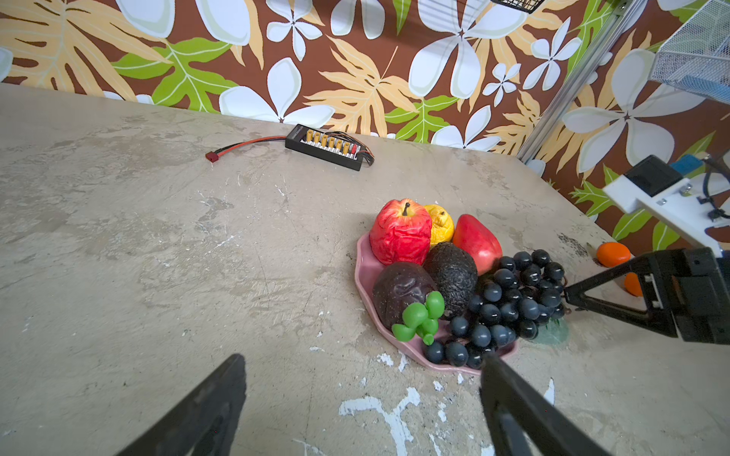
Estimate the distance between the camera and the spot at (169, 53). (in cm) Round it. Spell it out.
forty-three centimetres
For this image, determine the depth of the spot at (175, 75). (in cm) Round it. Spell it out.
forty-six centimetres
Depth-wise, the spot at (578, 233) or the spot at (103, 315): which comes first?
the spot at (103, 315)
Between the spot at (88, 427) and the spot at (302, 308), what's closest to the camera?
the spot at (88, 427)
Measure how far the spot at (578, 233) and the spot at (103, 315) are from each other. (in cm) Round it. Spell it out.
seventy-two centimetres
is the spot at (383, 90) further away than 100 centimetres from cam
(yes/no)
no
What's the straight distance from the spot at (302, 308) over to the spot at (169, 53), in cm? Round it. Spell it out.
forty-eight centimetres
need distance the spot at (88, 427) to the spot at (383, 90)
(in cm) Round it. Spell it out.
sixty-one centimetres
